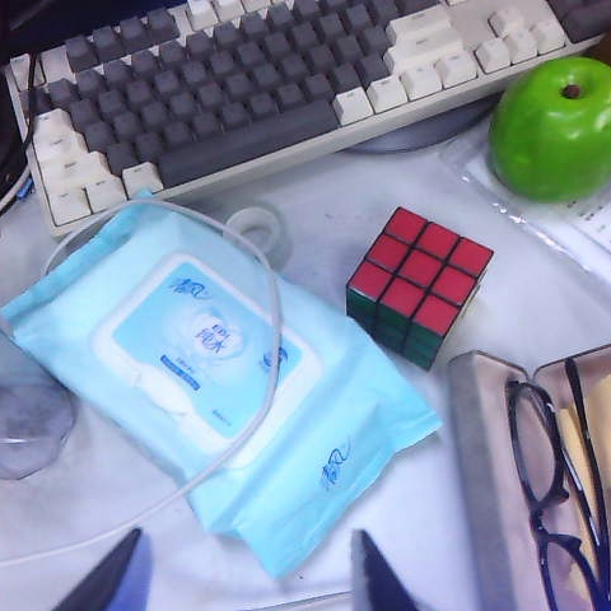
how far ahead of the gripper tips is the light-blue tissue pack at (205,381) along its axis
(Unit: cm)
about 18.0 cm
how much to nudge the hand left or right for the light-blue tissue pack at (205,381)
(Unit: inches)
left by 1.7 in
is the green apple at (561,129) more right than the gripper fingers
yes
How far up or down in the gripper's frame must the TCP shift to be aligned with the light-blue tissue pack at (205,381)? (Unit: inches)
down by 4.0 in
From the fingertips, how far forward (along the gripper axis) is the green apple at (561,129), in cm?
about 25.6 cm
